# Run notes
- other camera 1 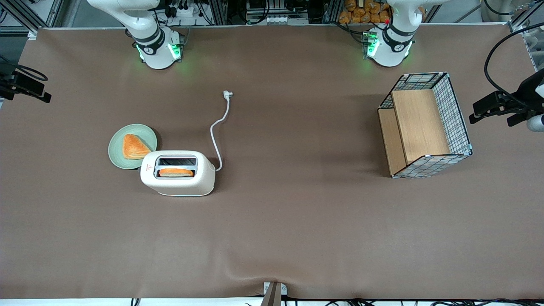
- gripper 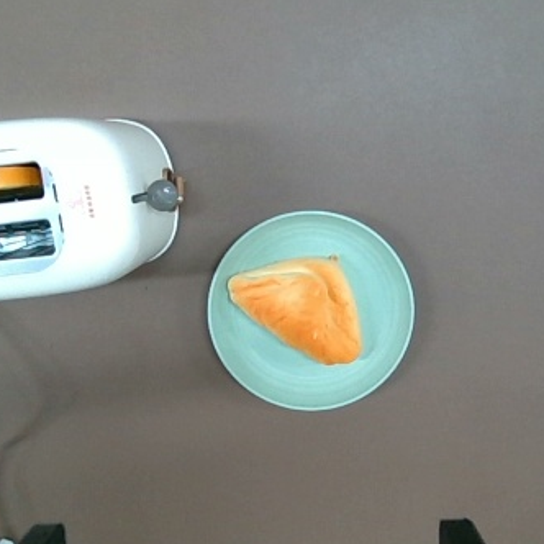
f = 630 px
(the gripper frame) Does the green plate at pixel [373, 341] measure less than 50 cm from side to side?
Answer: Yes.
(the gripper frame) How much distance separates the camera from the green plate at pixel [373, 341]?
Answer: Judging by eye, the green plate at pixel [373, 341] is 63.3 cm from the camera.
